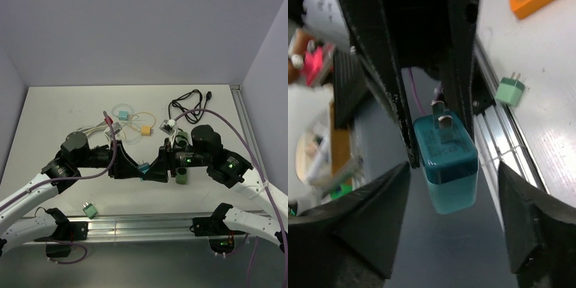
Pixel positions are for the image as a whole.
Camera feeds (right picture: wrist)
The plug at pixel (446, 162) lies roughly 36 mm from the fingertips.
